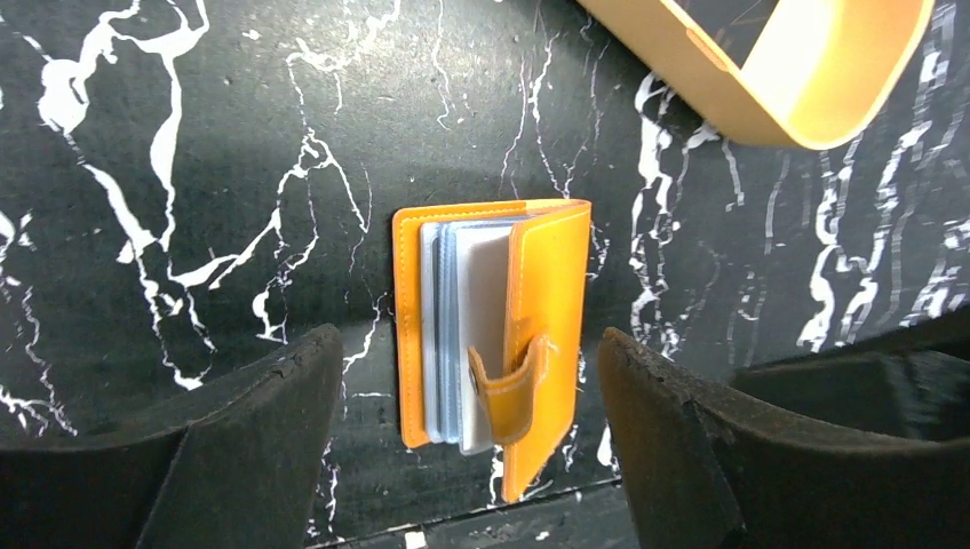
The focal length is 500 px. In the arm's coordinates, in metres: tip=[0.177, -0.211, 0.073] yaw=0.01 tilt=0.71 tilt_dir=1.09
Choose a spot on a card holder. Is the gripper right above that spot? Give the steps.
Card holder: at (490, 256)
Spot straight below the gripper: (418, 290)
Gap right in the picture ≈ 0.021 m
Gap up in the picture ≈ 0.016 m
Picture right, in the arm's axes = (cos(yaw), sin(yaw)) = (cos(0.01), sin(0.01)) = (1.000, 0.010)
Picture up, in the arm's axes = (-sin(yaw), cos(yaw)) = (-0.010, 1.000)
Move = gap right × picture right + gap up × picture up = 0.021 × (1.000, 0.010) + 0.016 × (-0.010, 1.000) = (0.021, 0.016) m
New position = tip + move = (0.177, -0.211) + (0.021, 0.016) = (0.198, -0.195) m
Distance to move = √(0.021² + 0.016²) = 0.026 m
Lined up (within 0.02 m)? 0.026 ≥ 0.02, so no
